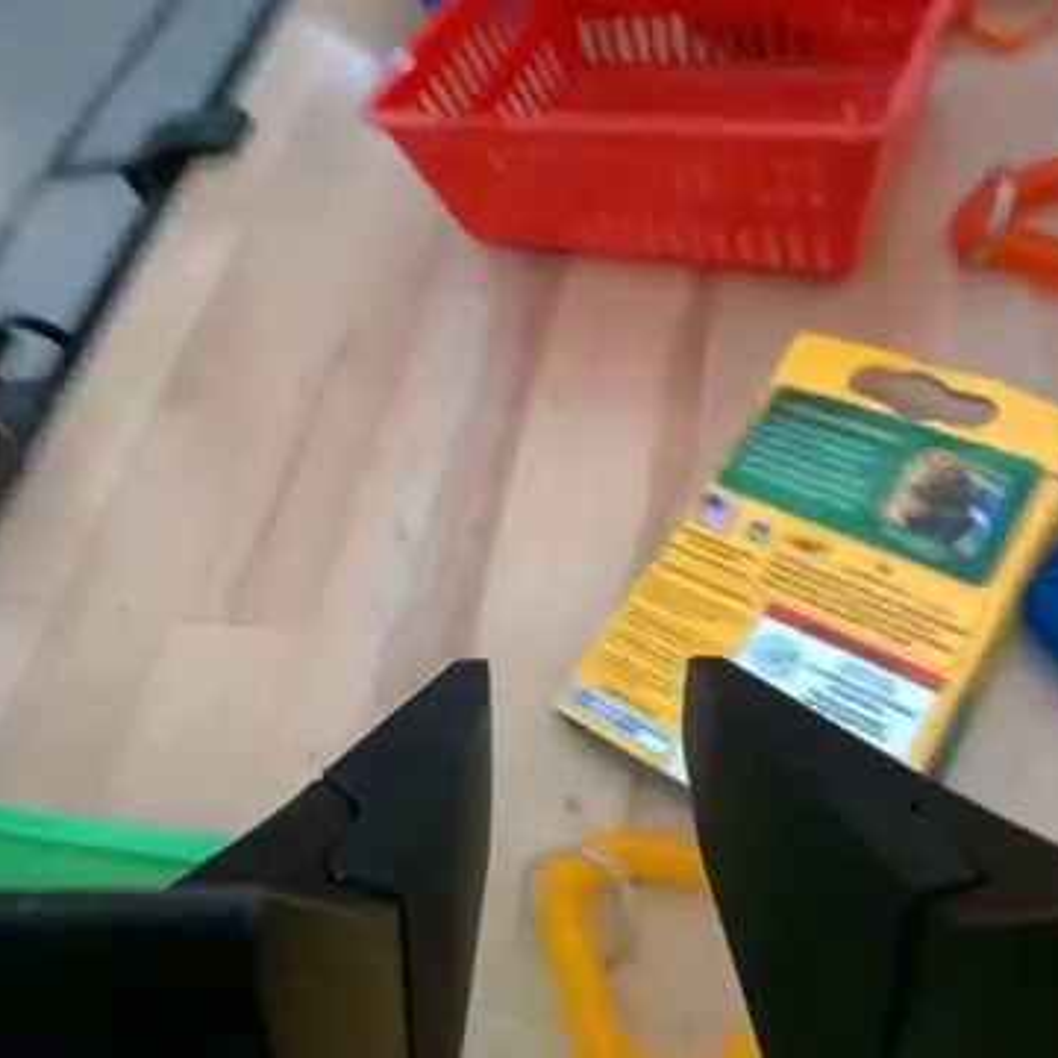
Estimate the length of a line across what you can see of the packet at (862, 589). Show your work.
Real span ≈ 6.8 cm
Opposite edges: (697, 503), (989, 656)
Apparent span = √((989 - 697)² + (656 - 503)²) = 330 px
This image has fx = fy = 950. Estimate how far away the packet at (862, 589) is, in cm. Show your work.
Distance = focal length · real span / apparent span = 950 · 6.8 / 330 = 19.6 cm
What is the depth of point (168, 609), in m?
0.274
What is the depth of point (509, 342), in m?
0.289
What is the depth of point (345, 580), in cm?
25.9
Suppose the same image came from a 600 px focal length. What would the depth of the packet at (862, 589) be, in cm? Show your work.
Distance = focal length · real span / apparent span = 600 · 6.8 / 330 = 12.4 cm
